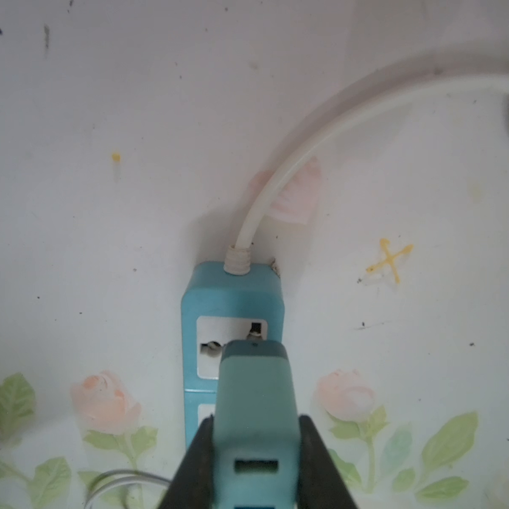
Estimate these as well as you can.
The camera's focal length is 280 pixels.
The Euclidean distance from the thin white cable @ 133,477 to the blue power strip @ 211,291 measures 178 millimeters.
